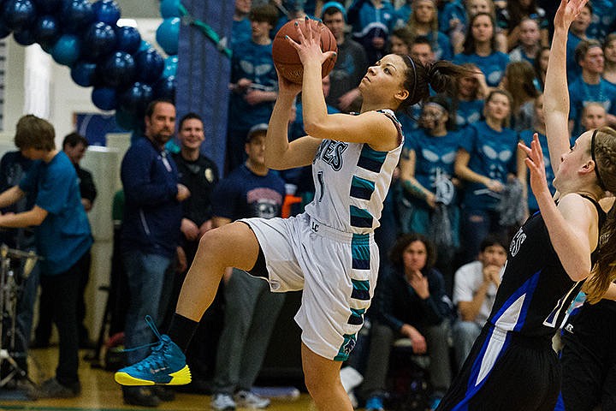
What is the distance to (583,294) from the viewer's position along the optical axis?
36.0ft

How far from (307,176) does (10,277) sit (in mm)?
2972

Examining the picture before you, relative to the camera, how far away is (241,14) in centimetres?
1659

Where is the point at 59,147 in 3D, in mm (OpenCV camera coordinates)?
(-3840, -892, 27271)

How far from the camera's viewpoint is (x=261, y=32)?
52.1 ft

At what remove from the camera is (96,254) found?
745 inches

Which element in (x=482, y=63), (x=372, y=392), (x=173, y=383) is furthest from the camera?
(x=482, y=63)

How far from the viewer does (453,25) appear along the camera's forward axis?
705 inches

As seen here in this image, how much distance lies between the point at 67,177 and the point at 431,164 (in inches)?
123

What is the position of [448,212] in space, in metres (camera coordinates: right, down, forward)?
(1.20, 0.06, 15.07)

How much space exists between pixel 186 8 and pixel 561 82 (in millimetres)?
7970

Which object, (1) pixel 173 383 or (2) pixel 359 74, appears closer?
(1) pixel 173 383

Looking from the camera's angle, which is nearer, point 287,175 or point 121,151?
point 287,175

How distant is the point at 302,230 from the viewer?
8075 millimetres

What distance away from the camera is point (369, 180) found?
26.1 ft

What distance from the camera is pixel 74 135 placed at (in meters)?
17.7

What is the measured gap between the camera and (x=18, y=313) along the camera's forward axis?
14.4 metres

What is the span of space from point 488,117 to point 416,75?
7.47m

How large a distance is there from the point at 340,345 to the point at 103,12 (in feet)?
26.4

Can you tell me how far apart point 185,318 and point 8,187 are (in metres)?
7.36

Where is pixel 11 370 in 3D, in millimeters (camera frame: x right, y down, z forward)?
(-2440, 1356, 14527)

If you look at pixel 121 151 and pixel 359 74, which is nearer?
pixel 359 74

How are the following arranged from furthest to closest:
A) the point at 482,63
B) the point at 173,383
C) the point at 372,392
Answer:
1. the point at 482,63
2. the point at 372,392
3. the point at 173,383
